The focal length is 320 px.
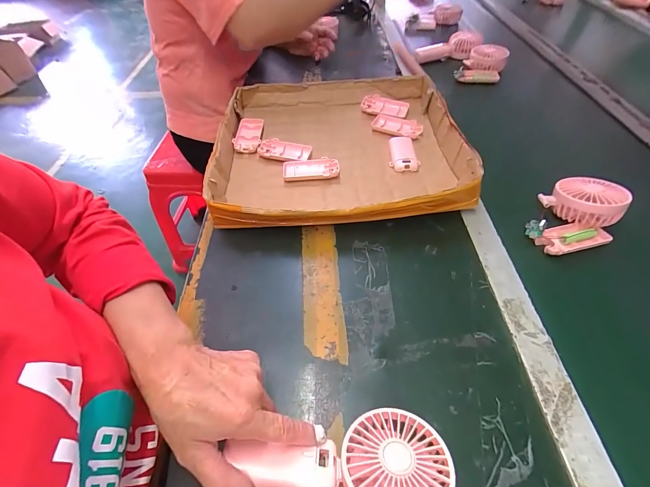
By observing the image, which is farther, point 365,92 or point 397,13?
point 397,13

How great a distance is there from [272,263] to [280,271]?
1.9cm

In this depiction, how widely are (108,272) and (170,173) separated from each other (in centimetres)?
74.2

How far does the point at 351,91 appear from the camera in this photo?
0.667 metres

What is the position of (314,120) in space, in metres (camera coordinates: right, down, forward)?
(-0.021, -0.248, 0.650)

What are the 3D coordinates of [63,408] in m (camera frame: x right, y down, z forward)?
(-0.145, 0.091, 0.179)

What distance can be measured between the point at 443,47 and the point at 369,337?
77.4cm

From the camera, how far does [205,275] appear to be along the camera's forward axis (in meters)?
0.434

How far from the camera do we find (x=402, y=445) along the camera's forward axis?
0.269 meters

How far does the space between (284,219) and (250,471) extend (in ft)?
0.955

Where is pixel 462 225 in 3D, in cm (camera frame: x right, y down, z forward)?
(20.3, -2.7, 48.0)

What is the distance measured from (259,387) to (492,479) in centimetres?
22.7

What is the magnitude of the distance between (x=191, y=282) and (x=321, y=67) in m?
0.643

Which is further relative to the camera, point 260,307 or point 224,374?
point 260,307

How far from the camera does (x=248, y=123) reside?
62.4cm

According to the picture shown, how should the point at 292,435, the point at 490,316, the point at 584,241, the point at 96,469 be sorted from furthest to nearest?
the point at 584,241, the point at 490,316, the point at 292,435, the point at 96,469

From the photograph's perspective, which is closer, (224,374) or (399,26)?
(224,374)

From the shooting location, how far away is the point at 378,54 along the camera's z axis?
0.835m

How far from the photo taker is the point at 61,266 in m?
0.289

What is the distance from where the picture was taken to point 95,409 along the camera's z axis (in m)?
0.215

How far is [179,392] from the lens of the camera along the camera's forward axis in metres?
0.240

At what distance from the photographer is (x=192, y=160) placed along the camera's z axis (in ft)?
3.079

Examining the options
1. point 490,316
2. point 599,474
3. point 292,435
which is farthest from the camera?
point 490,316
